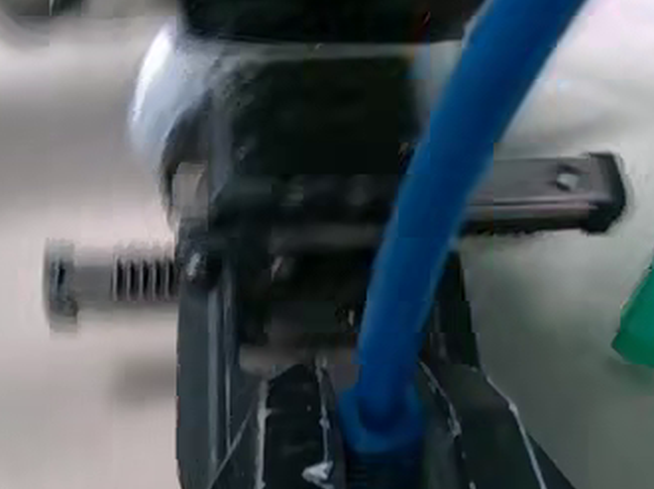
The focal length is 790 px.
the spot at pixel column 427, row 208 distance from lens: 2.5 in
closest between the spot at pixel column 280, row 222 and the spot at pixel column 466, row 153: The spot at pixel column 466, row 153
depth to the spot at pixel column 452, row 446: 2.8 in
